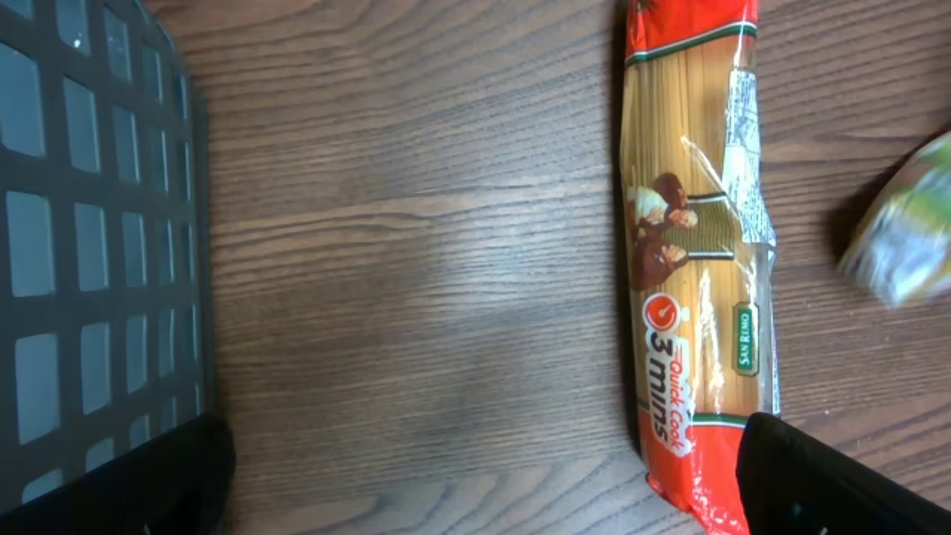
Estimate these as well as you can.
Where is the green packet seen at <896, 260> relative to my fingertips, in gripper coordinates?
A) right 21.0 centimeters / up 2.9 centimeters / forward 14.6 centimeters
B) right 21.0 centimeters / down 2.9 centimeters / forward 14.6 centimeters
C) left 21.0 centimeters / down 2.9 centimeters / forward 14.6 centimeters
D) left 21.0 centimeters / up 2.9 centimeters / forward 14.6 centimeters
B)
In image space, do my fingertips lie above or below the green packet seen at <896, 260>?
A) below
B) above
A)
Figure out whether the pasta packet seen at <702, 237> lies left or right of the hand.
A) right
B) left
A)
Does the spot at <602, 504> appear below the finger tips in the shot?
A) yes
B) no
A)
